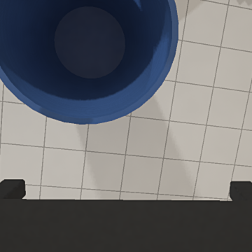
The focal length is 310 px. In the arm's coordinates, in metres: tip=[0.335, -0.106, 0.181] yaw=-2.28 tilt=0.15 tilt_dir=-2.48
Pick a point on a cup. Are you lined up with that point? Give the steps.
Cup: at (81, 54)
Going straight down, the gripper lands at: (115, 133)
Gap right in the image ≈ -0.026 m
Gap up in the image ≈ 0.065 m
Image right, in the arm's axes = (cos(yaw), sin(yaw)) = (cos(-2.28), sin(-2.28)) = (-0.651, -0.759)
Image up, in the arm's axes = (-sin(yaw), cos(yaw)) = (0.759, -0.651)
Move = gap right * image right + gap up * image up = -0.026 * (-0.651, -0.759) + 0.065 * (0.759, -0.651) = (0.066, -0.023) m
New position = tip + move = (0.335, -0.106) + (0.066, -0.023) = (0.401, -0.129) m
Distance to move = sqrt(0.066^2 + (-0.023)^2) = 0.070 m
Lined up (within 0.02 m)? 0.070 >= 0.02, so no
